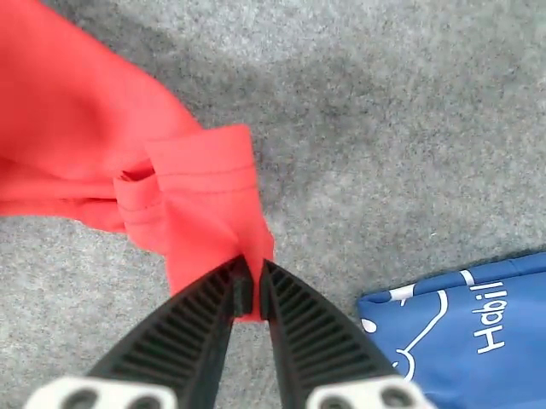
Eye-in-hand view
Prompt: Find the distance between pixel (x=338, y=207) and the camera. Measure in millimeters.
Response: 242

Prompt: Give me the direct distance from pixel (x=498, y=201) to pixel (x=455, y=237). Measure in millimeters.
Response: 35

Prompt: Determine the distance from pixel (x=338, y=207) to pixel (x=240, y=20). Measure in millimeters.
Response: 121

